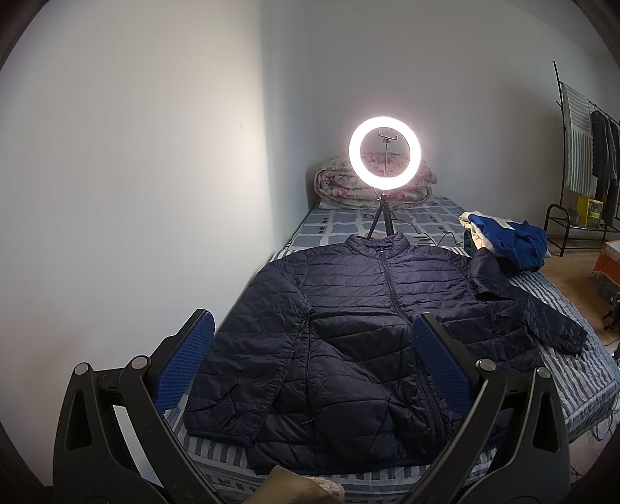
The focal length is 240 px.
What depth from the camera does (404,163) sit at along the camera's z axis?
79.1cm

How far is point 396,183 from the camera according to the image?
2.630ft

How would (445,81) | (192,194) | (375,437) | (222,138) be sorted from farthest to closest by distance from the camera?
(445,81)
(222,138)
(192,194)
(375,437)

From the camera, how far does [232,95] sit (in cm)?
50.8

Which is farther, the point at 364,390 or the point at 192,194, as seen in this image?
the point at 192,194

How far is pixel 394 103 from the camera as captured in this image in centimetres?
144.5

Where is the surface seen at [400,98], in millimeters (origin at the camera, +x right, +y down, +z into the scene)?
(653, -1082, 1422)

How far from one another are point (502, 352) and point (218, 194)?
69.1 cm

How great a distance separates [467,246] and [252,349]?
0.794 meters

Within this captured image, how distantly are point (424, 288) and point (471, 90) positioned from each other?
1.788 m

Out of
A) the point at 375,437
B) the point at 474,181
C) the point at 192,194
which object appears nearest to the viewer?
the point at 375,437

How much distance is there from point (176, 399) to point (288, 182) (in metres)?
1.029

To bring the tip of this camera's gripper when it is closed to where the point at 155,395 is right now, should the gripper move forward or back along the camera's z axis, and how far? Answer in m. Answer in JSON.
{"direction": "back", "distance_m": 0.077}

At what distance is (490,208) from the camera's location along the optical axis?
1.632m

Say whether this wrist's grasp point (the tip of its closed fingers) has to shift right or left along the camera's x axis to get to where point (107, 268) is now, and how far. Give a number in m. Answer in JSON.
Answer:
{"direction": "left", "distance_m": 0.270}

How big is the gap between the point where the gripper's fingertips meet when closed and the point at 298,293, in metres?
0.423

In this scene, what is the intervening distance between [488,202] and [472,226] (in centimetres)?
137.0

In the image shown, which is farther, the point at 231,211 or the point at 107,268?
the point at 231,211

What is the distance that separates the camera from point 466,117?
1.376m

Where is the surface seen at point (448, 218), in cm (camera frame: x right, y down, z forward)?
(76.1, -14.8, 116.5)

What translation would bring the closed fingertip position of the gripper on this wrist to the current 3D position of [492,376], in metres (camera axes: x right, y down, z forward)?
(0.060, 0.008, -0.078)

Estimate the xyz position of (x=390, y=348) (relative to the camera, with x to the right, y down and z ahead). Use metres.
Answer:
(0.139, 0.185, 0.382)

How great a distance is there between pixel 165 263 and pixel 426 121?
1840mm

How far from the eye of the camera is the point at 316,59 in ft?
4.448

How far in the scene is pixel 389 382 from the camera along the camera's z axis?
330 mm

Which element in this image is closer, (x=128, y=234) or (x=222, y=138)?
(x=128, y=234)

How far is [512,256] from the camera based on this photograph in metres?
0.534
